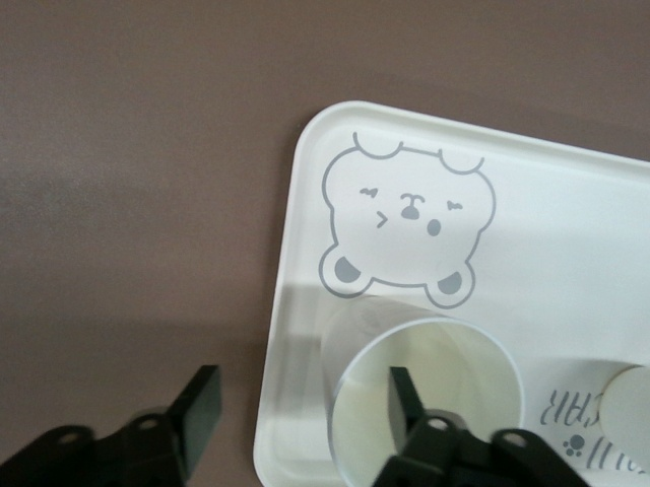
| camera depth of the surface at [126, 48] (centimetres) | 19.2 |
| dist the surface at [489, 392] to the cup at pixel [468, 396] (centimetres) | 1.3 |
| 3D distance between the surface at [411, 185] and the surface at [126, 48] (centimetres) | 16.1 |
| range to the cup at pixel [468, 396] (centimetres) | 18.7 |
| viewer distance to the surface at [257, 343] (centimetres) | 21.5 |
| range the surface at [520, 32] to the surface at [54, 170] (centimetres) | 26.2 |
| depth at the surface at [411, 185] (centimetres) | 21.7 |
